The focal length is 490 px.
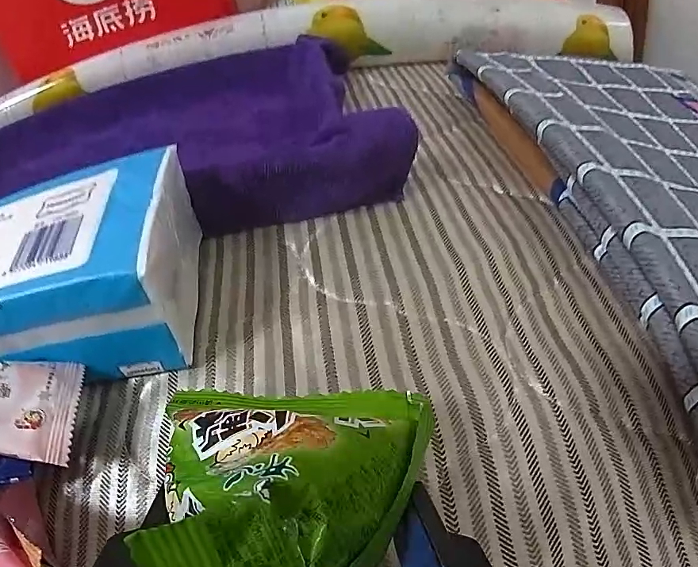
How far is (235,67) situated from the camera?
1.217ft

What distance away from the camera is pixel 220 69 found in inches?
14.59

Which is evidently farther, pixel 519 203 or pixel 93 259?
pixel 519 203

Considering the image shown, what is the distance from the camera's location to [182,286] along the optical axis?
0.189 m

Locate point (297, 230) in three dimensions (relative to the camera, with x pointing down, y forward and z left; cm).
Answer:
(-2.7, 24.7, 2.5)

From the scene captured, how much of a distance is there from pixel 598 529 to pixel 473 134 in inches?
10.02

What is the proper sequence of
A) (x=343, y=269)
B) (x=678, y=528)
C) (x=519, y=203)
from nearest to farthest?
(x=678, y=528) < (x=343, y=269) < (x=519, y=203)

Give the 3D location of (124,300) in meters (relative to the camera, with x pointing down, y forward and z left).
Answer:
(0.004, 0.154, 0.076)

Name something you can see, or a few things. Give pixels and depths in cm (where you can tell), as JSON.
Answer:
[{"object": "purple towel", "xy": [253, 146]}, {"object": "striped quilt", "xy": [483, 400], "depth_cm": 17.0}, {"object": "green packet", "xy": [285, 519], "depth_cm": 7.7}]

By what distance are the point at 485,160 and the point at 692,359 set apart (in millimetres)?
179

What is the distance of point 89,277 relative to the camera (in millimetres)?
147

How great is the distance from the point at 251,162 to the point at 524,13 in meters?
0.328

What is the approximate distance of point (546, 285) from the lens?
21.0cm

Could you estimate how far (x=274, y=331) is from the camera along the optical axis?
199 millimetres

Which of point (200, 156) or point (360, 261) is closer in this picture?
point (360, 261)

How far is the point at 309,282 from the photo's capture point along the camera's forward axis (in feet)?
0.719

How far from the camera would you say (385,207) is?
25.6cm

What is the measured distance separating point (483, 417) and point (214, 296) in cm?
12.9
